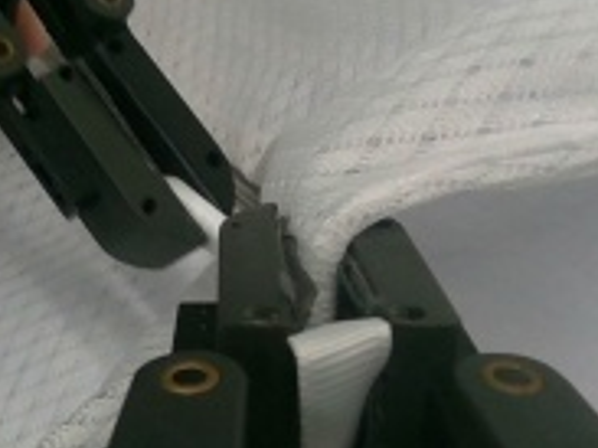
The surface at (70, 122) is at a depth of 4.7 inches.
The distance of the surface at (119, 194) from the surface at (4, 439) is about 3.3 inches.
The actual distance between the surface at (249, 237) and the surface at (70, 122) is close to 1.7 inches.
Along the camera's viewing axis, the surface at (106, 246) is 5.0 inches out.
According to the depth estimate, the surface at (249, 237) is 3.8 inches from the camera.
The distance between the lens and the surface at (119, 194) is 4.7 inches.
